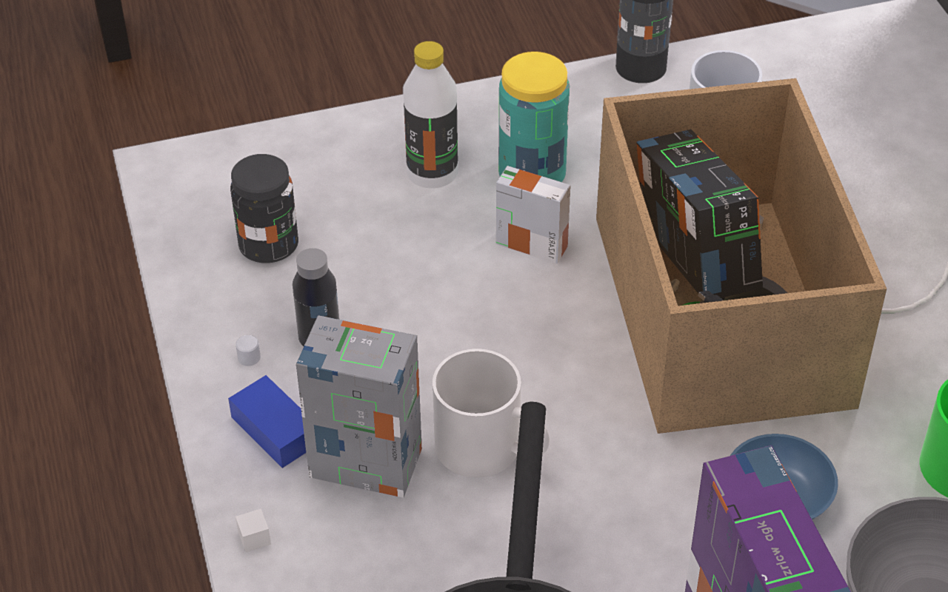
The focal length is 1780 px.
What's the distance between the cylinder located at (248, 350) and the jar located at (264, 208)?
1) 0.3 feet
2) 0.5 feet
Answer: 2)
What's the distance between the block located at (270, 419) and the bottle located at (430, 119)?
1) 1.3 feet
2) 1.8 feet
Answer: 1)
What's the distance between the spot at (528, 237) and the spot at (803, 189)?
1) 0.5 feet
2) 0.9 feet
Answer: 2)
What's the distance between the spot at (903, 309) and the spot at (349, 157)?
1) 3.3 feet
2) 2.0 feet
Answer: 2)
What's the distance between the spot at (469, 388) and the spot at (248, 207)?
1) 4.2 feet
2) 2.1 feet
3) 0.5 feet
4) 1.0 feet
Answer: 4)
